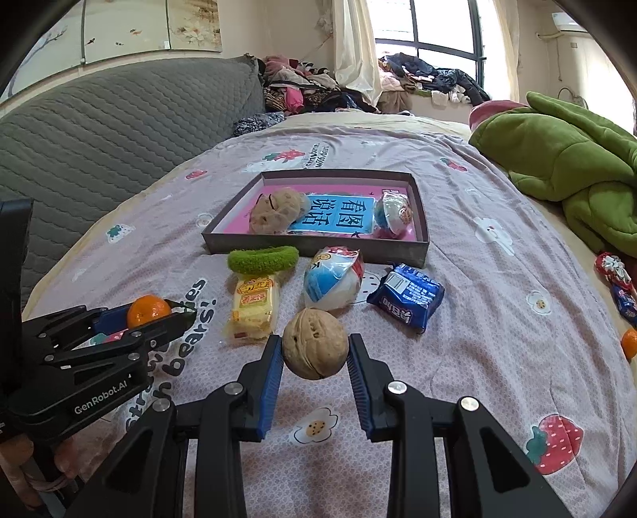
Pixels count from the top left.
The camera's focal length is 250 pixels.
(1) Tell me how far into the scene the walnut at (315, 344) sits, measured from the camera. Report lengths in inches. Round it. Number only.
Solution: 4
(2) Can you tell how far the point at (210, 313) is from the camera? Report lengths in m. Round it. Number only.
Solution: 0.24
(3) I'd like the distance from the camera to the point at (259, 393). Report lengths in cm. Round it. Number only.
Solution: 7
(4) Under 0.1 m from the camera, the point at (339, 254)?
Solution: nope
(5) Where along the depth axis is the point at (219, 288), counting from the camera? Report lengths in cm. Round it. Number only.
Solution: 27
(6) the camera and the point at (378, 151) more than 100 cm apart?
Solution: nope
